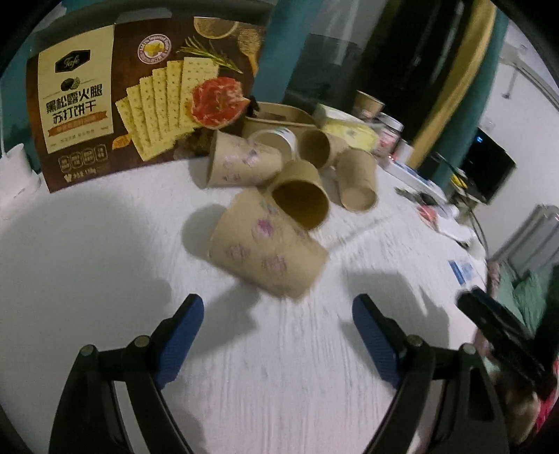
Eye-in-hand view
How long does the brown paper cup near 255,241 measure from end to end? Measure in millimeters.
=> 83 mm
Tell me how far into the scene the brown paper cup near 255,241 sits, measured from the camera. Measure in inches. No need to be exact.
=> 6 in
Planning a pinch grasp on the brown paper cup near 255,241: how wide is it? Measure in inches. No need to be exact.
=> 2 in
